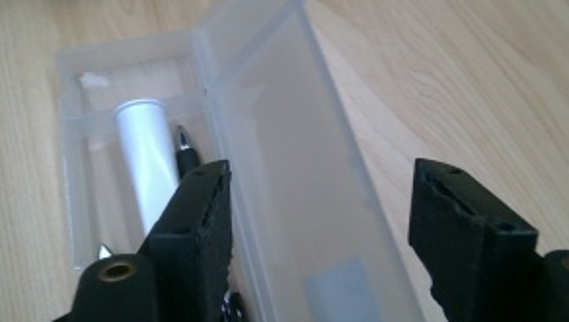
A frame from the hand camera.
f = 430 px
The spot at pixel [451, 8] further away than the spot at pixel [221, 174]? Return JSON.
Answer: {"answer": true}
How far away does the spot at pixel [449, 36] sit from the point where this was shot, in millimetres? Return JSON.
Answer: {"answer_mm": 271}
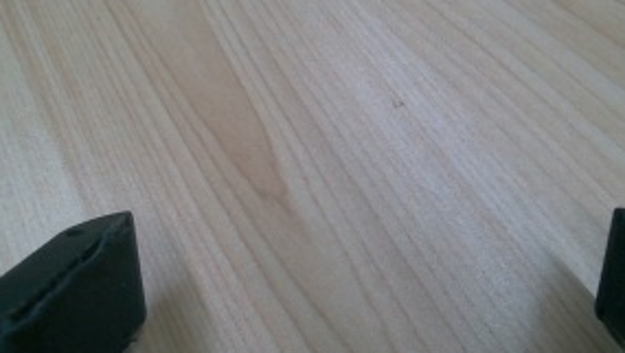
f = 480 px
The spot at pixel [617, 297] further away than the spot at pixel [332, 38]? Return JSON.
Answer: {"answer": false}
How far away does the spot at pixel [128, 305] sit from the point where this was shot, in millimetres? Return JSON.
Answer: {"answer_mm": 77}
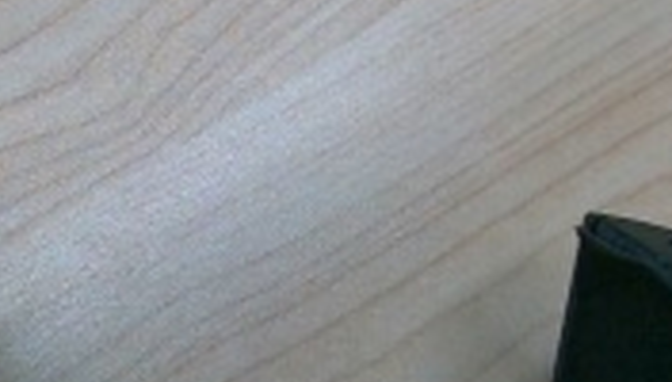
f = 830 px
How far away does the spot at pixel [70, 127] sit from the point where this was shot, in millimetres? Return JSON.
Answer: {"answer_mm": 117}
